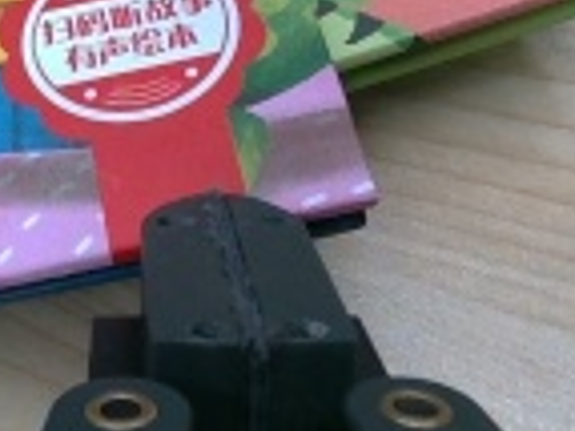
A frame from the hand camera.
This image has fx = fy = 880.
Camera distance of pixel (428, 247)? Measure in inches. Its depth is about 5.4 inches.
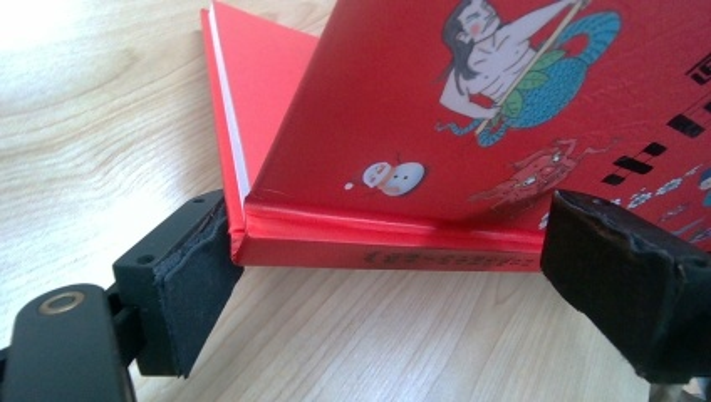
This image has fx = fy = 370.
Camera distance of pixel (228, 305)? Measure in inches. Its depth is about 5.8 inches.
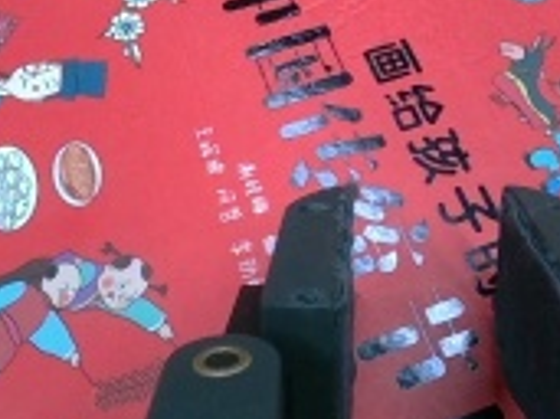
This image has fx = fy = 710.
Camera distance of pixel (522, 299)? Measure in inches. Its depth is about 3.2 inches.
